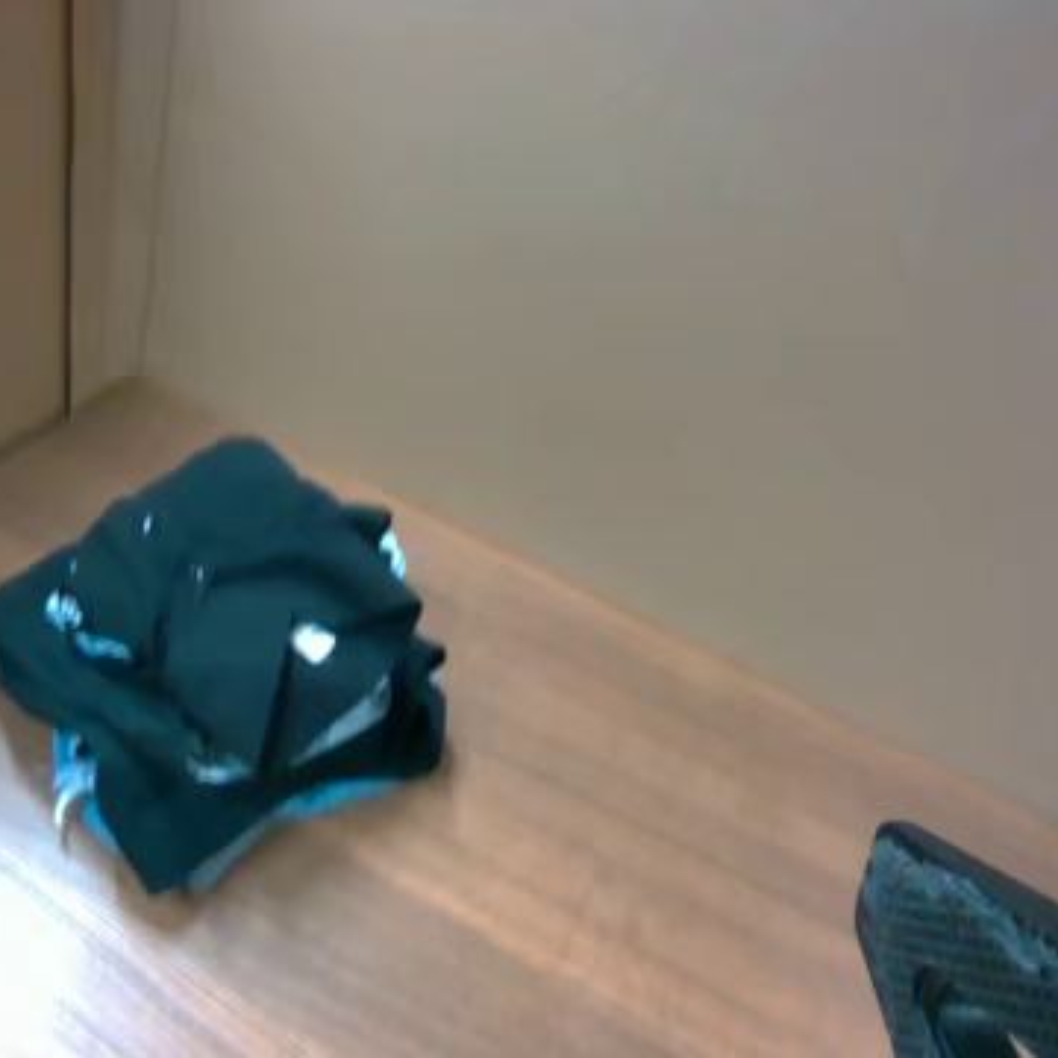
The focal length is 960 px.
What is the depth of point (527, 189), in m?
0.744
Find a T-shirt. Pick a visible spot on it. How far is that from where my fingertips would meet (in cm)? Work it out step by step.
Where the fingertips would meet: at (397, 868), depth ≈ 9.5 cm
T-shirt: at (216, 601), depth ≈ 60.1 cm
Forward = object depth − fingertip depth = 60.1 − 9.5 = 50.6 cm
Right of the fingertips ≈ -11.9 cm
Down from the fingertips ≈ 1.0 cm
Distance = √(forward² + right² + down²) = √(50.6² + (-11.9)² + 1.0²) = 52.0 cm
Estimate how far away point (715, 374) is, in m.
0.754
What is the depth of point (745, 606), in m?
0.857
